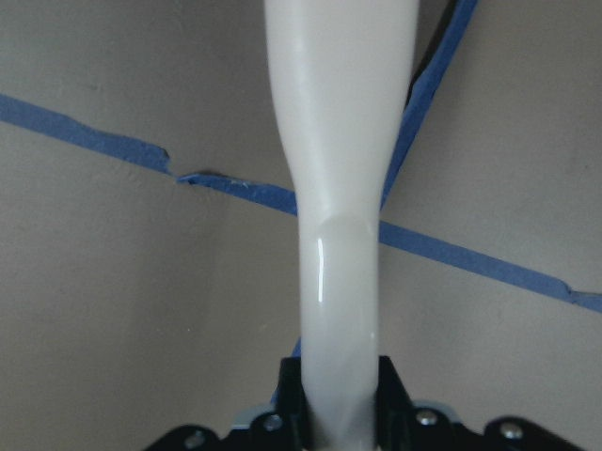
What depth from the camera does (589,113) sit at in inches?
6.66

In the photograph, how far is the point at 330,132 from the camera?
0.117 metres

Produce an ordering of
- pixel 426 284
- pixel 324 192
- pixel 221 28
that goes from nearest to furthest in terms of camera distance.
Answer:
pixel 324 192, pixel 221 28, pixel 426 284

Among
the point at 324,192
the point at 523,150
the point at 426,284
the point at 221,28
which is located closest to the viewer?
the point at 324,192

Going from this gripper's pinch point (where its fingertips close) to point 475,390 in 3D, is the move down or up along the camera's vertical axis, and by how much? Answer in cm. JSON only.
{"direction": "down", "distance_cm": 2.8}

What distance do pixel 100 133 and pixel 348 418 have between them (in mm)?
134

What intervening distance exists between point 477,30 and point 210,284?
145 millimetres

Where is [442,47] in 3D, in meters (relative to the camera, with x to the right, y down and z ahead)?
(0.049, -0.063, 0.153)

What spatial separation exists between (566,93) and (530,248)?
67mm

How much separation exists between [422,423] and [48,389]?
0.624ft

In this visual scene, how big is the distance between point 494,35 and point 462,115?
2.9cm

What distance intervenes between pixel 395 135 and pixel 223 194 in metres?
0.079

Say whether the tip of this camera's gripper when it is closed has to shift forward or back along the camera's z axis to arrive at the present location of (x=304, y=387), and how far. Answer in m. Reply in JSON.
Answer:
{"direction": "back", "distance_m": 0.026}

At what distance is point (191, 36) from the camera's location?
0.500 feet

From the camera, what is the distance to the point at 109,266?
188 millimetres

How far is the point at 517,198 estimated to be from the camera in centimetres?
18.3

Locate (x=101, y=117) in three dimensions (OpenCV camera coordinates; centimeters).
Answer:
(-7.5, -4.1, 16.2)

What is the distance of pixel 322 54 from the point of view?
0.368 ft

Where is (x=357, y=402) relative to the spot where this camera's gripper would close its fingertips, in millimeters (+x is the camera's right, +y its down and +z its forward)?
(4, -5, -30)

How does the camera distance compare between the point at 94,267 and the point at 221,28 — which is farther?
the point at 94,267

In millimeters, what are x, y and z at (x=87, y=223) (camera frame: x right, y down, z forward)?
(-88, -2, 179)

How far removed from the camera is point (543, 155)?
176 mm

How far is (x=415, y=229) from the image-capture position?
187mm

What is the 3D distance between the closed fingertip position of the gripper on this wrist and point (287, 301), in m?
0.050

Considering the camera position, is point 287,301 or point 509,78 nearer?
point 509,78

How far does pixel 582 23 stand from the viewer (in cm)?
15.5

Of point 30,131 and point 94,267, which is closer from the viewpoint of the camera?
point 30,131
